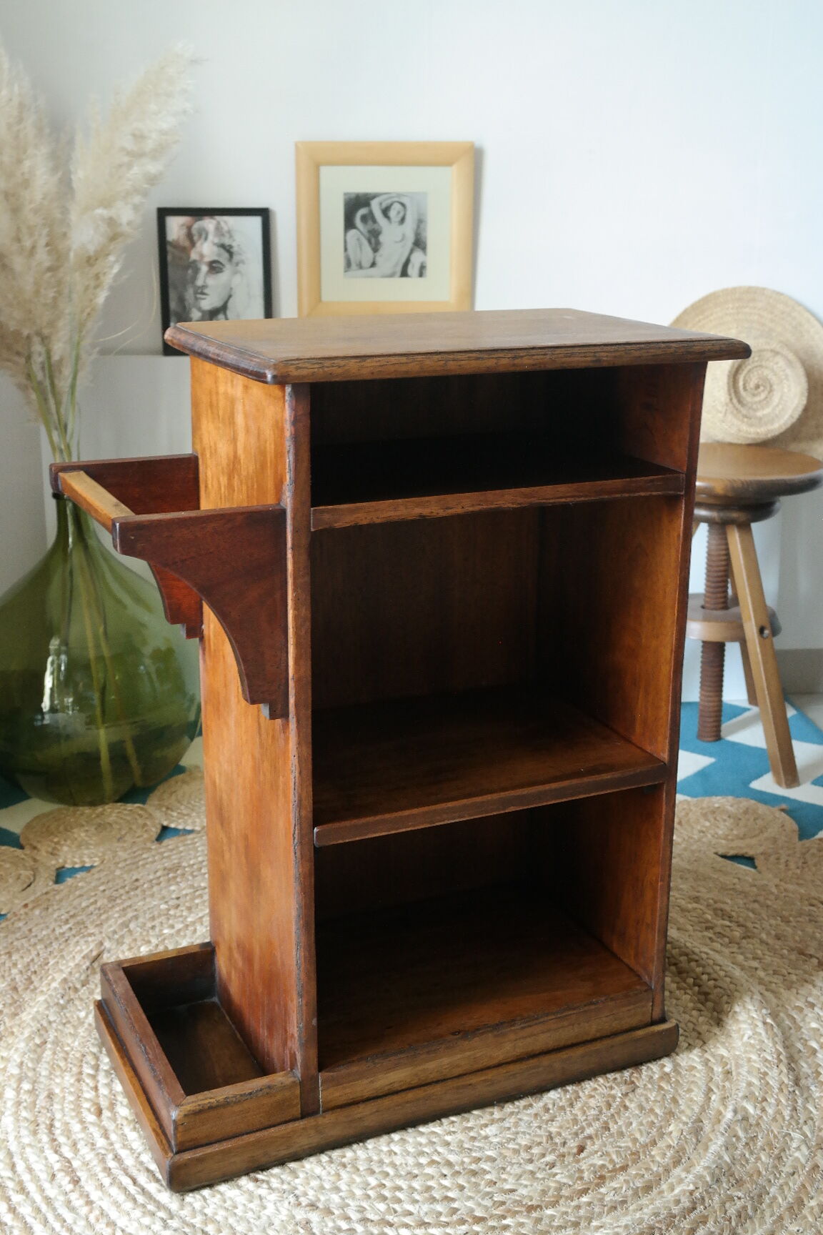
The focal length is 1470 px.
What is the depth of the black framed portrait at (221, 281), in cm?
237.0
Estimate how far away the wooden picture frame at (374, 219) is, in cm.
236.4
